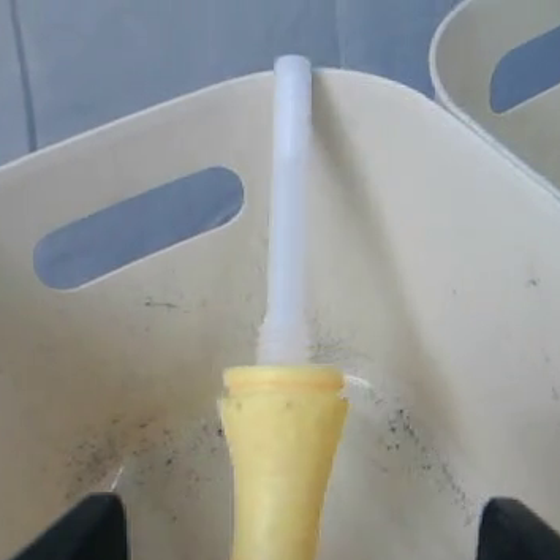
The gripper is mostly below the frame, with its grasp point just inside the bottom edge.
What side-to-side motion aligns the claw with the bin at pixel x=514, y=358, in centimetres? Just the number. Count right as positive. 6.5
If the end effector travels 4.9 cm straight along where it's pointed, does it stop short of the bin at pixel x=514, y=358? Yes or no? yes
